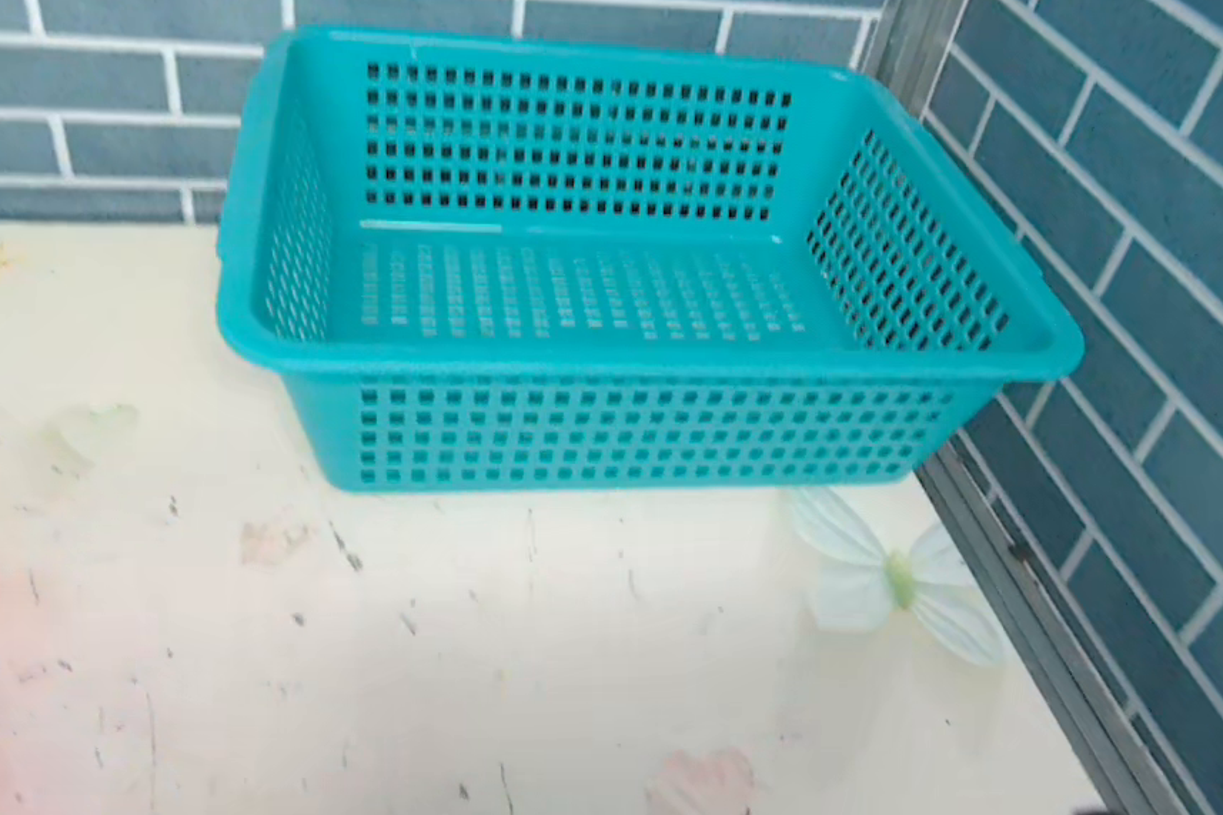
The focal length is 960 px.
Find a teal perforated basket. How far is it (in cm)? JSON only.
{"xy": [580, 266], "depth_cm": 57.2}
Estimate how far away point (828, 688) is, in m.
0.390
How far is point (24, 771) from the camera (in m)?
0.321
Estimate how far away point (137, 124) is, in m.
0.541
